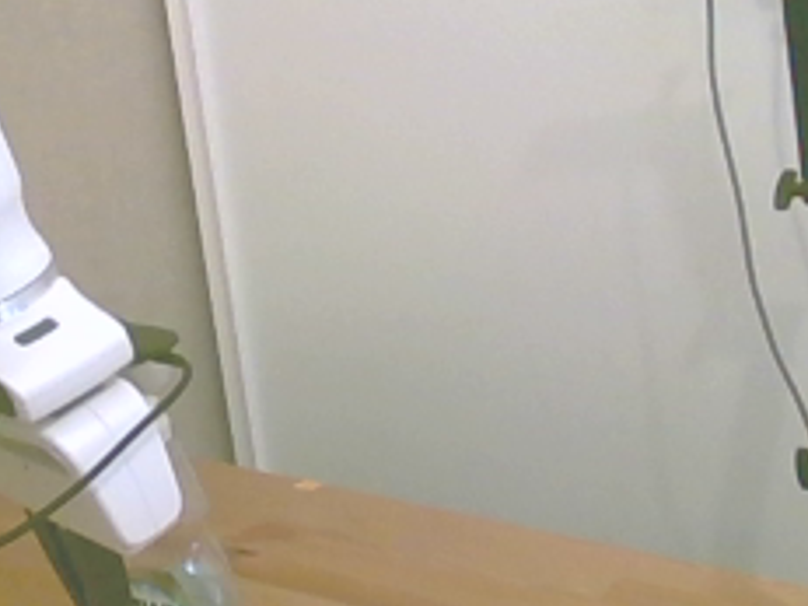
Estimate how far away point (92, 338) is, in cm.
63.9
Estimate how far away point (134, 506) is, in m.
0.638
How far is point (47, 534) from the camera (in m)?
0.742
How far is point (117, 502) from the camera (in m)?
0.633
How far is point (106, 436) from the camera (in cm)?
63.1
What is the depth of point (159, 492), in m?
0.646
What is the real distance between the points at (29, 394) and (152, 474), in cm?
7.1
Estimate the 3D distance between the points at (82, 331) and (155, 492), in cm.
8.2
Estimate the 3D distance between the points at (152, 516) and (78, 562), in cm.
10.0
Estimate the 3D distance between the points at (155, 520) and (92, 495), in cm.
3.4
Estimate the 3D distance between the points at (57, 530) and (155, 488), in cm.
10.6
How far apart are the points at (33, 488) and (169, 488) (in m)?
0.090
